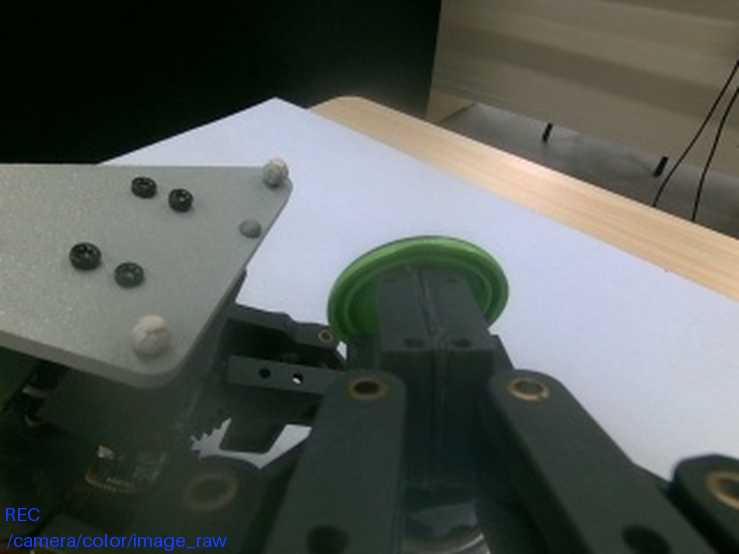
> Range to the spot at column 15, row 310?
2.3 inches
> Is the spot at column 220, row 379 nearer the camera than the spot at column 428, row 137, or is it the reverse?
the spot at column 220, row 379
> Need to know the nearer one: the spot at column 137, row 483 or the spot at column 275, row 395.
the spot at column 137, row 483
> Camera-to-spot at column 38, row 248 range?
2.6 inches
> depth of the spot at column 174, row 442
3.9 inches
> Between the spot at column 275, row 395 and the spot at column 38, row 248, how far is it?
3.3 inches
